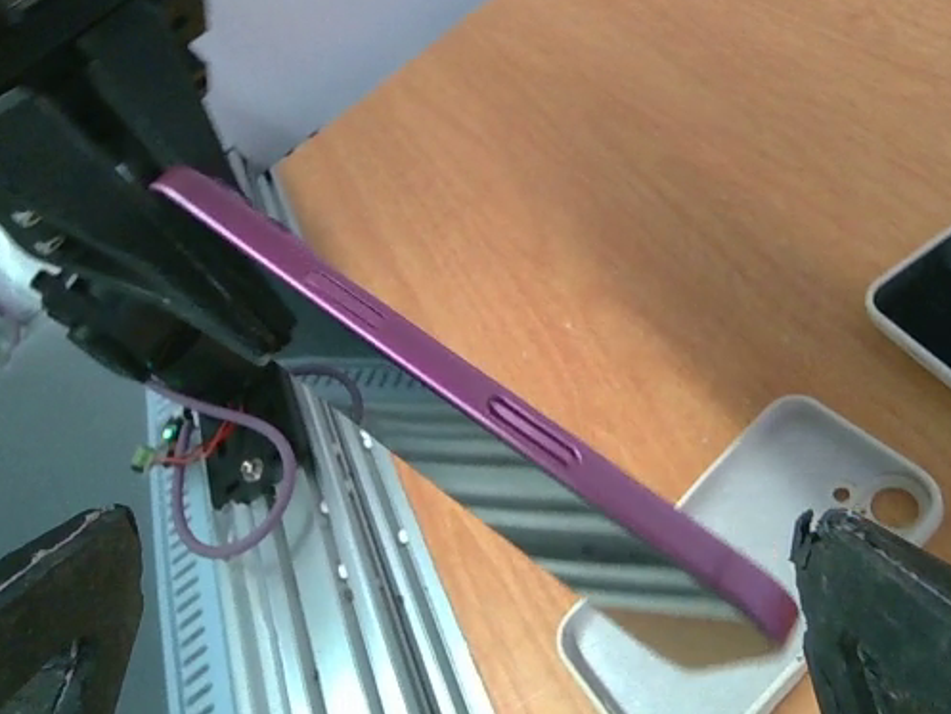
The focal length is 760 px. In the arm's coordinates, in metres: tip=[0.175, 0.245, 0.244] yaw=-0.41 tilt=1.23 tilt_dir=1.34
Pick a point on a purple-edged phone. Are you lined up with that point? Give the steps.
Purple-edged phone: at (685, 594)
Where the gripper would land, going straight down: below the picture
Offset right in the picture: about 0.019 m
Offset up in the picture: about 0.005 m
Picture right, in the arm's axes = (cos(yaw), sin(yaw)) = (cos(-0.41), sin(-0.41)) = (0.917, -0.399)
Picture up, in the arm's axes = (-sin(yaw), cos(yaw)) = (0.399, 0.917)
Move = offset right * picture right + offset up * picture up = 0.019 * (0.917, -0.399) + 0.005 * (0.399, 0.917) = (0.019, -0.003) m
Target = tip + move = (0.175, 0.245) + (0.019, -0.003) = (0.194, 0.242) m
Distance to move = sqrt(0.019^2 + (-0.003)^2) = 0.019 m
Lined up (within 0.02 m)? 0.019 < 0.02, so yes
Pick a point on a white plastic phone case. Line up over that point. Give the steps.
White plastic phone case: at (800, 460)
Where the gripper would land, going straight down: below the picture
Offset right in the picture: about 0.038 m
Offset up in the picture: about 0.116 m
Picture right, in the arm's axes = (cos(yaw), sin(yaw)) = (cos(-0.41), sin(-0.41)) = (0.917, -0.399)
Picture up, in the arm's axes = (-sin(yaw), cos(yaw)) = (0.399, 0.917)
Move = offset right * picture right + offset up * picture up = 0.038 * (0.917, -0.399) + 0.116 * (0.399, 0.917) = (0.081, 0.091) m
Target = tip + move = (0.175, 0.245) + (0.081, 0.091) = (0.256, 0.336) m
Distance to move = sqrt(0.081^2 + 0.091^2) = 0.122 m
Lined up to begin with (within 0.02 m)? 0.122 >= 0.02, so no
